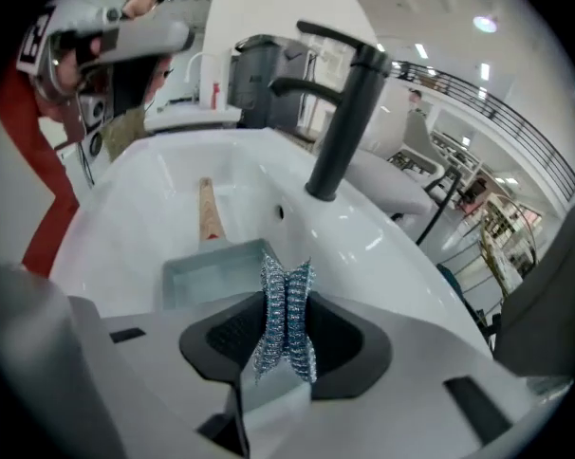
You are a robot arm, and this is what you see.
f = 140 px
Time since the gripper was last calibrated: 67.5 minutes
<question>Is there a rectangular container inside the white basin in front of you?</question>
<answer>Yes, there is.</answer>
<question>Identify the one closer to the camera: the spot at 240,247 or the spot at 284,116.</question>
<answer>the spot at 240,247</answer>
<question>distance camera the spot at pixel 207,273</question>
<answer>7.6 inches</answer>
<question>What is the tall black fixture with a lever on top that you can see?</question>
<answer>It is a faucet.</answer>
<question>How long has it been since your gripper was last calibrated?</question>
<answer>It has been 67.5 minutes since my gripper was last calibrated.</answer>
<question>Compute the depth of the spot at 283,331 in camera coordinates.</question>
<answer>3.5 inches</answer>
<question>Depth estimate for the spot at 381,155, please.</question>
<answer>25.8 inches</answer>
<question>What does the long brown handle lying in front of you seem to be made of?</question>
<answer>It seems to be made of wood.</answer>
